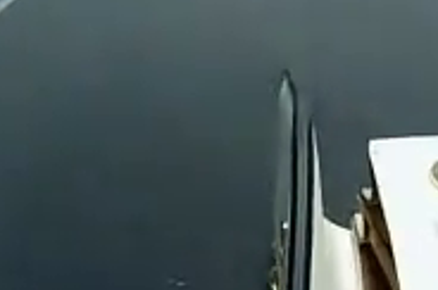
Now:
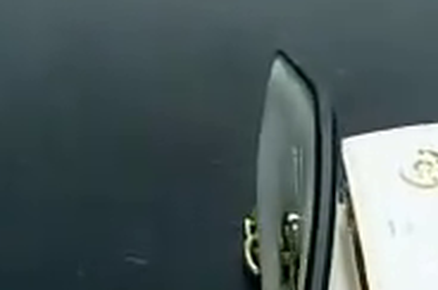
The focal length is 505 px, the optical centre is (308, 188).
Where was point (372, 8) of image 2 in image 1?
[411, 39]
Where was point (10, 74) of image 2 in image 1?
[62, 89]
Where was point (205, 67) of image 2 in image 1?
[247, 94]
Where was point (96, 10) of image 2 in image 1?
[146, 29]
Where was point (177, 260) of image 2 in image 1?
[207, 278]
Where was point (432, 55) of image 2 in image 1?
out of view
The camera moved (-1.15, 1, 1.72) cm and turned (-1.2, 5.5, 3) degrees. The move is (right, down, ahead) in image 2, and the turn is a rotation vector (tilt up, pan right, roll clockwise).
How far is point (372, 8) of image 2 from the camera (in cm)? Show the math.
Match in image 1: (411, 39)
Lens distortion: too large to triangulate
Depth: about 39.6 cm
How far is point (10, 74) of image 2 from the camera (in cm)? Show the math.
Match in image 1: (62, 89)
Lens distortion: too large to triangulate
Depth: about 32.7 cm
